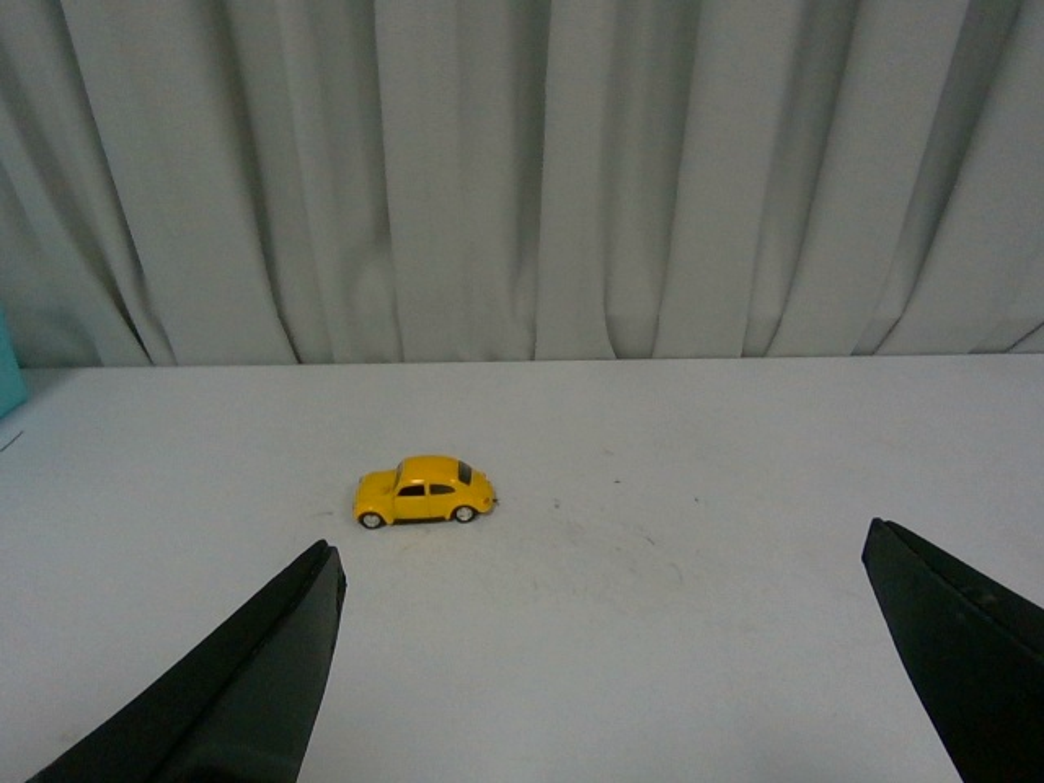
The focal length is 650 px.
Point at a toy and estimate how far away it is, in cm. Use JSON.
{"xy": [429, 488], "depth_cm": 47.9}
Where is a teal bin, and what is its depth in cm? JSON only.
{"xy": [12, 387], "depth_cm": 63.6}
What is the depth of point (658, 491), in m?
0.534
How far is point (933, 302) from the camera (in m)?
0.648
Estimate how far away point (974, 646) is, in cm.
7.8
